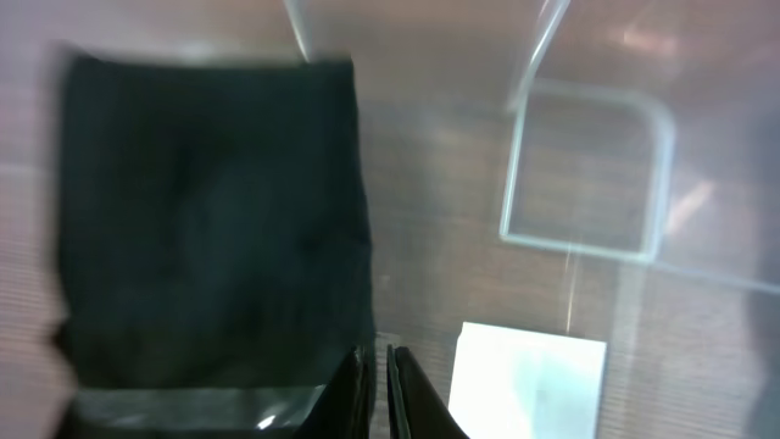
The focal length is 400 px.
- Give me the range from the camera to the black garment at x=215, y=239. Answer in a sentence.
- The black garment at x=215, y=239 is at a depth of 5.6 inches.
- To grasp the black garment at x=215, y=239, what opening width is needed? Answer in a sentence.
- The physical width of the black garment at x=215, y=239 comes out to 4.2 inches.
